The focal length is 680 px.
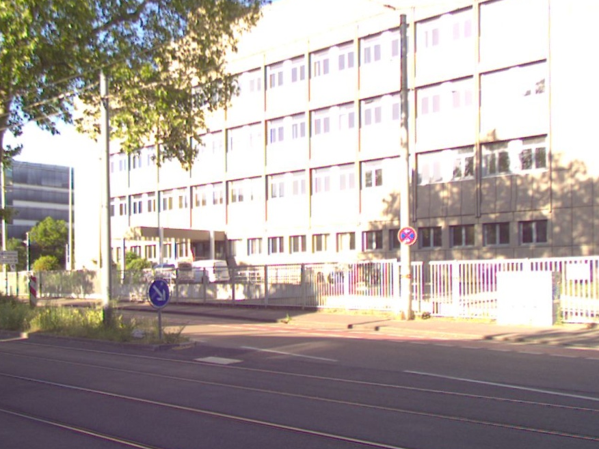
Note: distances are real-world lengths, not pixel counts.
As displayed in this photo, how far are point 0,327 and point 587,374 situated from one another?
14525 millimetres

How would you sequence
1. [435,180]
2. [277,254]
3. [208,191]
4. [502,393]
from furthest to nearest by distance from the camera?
[208,191] → [277,254] → [435,180] → [502,393]

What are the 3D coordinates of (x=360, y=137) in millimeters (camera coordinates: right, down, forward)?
(4502, -6406, 53648)

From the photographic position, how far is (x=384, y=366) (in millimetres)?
11603

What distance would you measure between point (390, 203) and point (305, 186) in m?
7.89

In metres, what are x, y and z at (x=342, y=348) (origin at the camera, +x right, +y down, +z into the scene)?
(0.90, 2.60, 14.77)

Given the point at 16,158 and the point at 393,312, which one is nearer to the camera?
the point at 393,312

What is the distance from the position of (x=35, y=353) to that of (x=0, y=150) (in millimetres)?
13530

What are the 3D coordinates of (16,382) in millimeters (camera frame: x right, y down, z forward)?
(-4248, 2292, 9722)

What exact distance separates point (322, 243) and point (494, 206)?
14204 millimetres

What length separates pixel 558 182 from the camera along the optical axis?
44.6 meters

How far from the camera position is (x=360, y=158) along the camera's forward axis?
5339 centimetres

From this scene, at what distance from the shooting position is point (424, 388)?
31.0ft

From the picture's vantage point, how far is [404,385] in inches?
381

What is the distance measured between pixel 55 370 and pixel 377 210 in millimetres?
42719

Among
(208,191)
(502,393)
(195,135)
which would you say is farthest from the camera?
(208,191)

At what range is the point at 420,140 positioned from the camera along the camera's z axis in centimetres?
5054

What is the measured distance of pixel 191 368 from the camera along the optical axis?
1146 cm

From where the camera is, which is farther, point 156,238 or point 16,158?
point 156,238

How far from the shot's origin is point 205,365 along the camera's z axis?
11789 mm

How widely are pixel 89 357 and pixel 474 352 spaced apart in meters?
7.76

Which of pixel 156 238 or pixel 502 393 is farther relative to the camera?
pixel 156 238

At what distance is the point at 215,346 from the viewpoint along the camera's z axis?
14.9 metres
